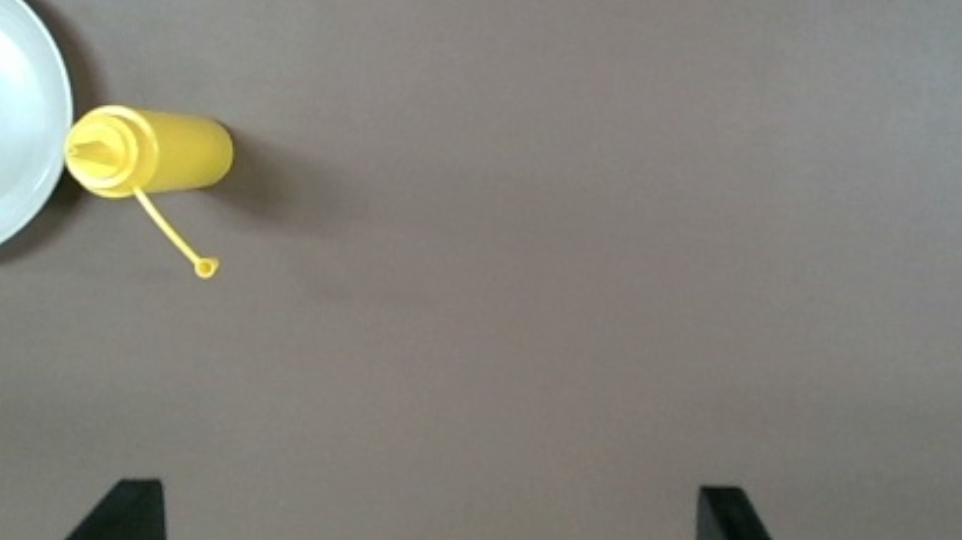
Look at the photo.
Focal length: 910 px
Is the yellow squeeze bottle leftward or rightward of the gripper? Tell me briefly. Easy: left.
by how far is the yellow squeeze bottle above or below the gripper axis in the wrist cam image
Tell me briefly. Looks like 3.6 cm up.
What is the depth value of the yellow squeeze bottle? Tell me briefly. Depth: 46.3 cm.
